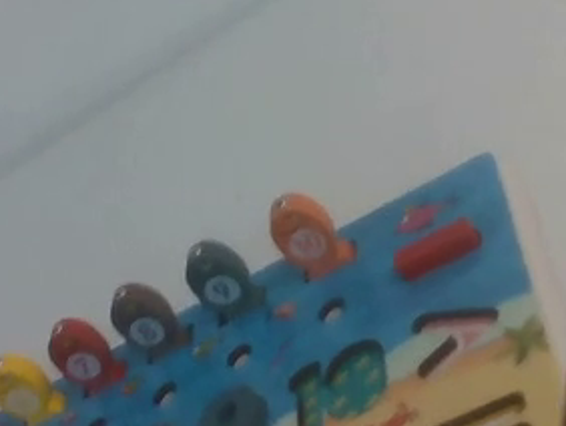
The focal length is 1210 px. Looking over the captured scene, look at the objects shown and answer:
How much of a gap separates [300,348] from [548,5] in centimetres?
20.1

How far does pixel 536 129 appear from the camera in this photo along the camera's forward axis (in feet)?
1.611

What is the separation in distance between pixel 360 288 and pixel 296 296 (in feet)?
0.106

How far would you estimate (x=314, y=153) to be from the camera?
0.588 meters

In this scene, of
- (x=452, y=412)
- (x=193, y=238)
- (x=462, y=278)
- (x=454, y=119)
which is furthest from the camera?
(x=193, y=238)

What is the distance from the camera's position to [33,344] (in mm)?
621

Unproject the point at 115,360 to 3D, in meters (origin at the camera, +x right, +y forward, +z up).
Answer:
(-0.074, 0.536, -0.066)

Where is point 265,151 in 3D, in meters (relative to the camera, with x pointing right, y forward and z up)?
(-0.009, 0.619, 0.031)

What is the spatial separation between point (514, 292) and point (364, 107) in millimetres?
188

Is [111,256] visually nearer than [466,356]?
No

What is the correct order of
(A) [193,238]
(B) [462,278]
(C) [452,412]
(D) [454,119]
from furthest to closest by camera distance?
(A) [193,238] > (D) [454,119] > (B) [462,278] > (C) [452,412]

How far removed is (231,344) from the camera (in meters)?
0.501

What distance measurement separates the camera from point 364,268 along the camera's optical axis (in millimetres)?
485

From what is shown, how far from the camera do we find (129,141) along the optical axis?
29.15 inches

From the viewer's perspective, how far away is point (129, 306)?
20.14 inches

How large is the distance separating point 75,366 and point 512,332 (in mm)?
212

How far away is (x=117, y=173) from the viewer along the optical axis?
71.5cm

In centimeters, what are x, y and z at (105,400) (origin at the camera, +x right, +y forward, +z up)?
(-7.8, 53.0, -8.3)

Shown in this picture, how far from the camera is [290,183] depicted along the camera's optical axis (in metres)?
0.580

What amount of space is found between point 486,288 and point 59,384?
0.736 feet

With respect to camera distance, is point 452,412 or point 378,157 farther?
point 378,157

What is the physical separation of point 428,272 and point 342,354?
0.045 m
